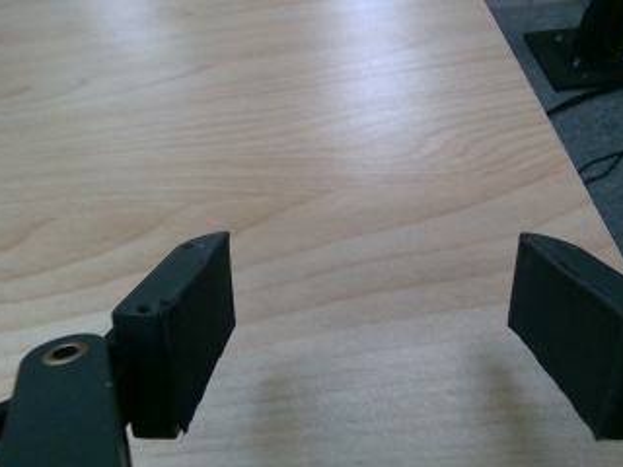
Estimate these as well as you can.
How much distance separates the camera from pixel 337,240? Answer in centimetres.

Around 14.4 centimetres.

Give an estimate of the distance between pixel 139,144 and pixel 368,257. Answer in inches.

Around 4.6 inches.

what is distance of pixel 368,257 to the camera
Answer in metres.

Around 0.138 metres.

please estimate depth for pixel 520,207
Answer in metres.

Around 0.140 metres.

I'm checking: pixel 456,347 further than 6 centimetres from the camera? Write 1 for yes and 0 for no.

1

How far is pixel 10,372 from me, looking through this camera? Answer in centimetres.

Around 13.3 centimetres.

